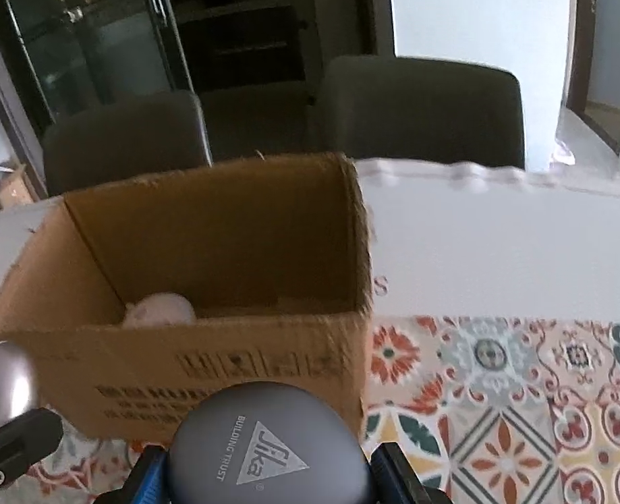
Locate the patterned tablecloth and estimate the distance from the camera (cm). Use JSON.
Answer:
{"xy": [601, 421], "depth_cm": 26.2}

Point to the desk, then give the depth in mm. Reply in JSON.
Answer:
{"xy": [533, 259], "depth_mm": 416}

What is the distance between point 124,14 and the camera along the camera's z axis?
49.36 inches

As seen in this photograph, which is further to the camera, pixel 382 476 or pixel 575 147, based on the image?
pixel 575 147

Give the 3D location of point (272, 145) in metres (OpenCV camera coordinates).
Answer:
(-0.199, -0.616, 2.327)

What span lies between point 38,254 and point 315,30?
1459mm

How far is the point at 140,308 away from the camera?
0.34 metres

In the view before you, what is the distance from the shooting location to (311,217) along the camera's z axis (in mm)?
315

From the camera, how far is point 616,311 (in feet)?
1.15

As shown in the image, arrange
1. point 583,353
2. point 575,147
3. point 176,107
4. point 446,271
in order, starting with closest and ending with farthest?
point 583,353
point 446,271
point 176,107
point 575,147

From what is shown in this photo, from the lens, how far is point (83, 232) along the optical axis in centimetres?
32.0

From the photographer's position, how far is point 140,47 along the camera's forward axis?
1.35 metres

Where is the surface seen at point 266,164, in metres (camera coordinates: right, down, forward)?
(-0.030, -0.062, 0.289)

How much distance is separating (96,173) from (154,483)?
72.3 cm

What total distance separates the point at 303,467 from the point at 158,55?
1612mm

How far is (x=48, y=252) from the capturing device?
0.28m

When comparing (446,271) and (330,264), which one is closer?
(330,264)

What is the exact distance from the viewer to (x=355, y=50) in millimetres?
1427

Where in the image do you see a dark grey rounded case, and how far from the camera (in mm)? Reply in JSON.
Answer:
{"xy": [267, 482], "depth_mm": 87}

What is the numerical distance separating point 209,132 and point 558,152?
2039mm
